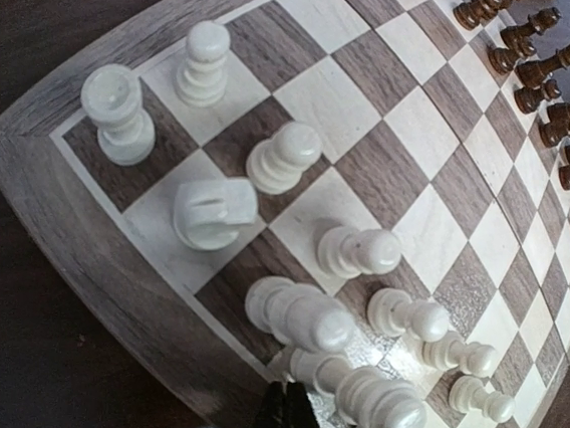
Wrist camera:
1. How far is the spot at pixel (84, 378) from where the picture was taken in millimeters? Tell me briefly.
Somewhere near 97 millimetres.
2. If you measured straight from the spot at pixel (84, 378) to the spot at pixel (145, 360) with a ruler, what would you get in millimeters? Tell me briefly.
Somewhere around 39 millimetres.
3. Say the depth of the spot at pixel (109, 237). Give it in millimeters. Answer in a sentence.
It's about 85 millimetres away.
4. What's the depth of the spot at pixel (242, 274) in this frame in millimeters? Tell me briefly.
Close to 96 millimetres.
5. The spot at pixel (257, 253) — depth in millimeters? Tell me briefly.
98 millimetres, roughly.
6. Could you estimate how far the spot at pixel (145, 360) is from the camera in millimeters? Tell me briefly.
84 millimetres from the camera.
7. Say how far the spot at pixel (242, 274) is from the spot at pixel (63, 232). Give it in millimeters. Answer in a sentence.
It's about 53 millimetres.
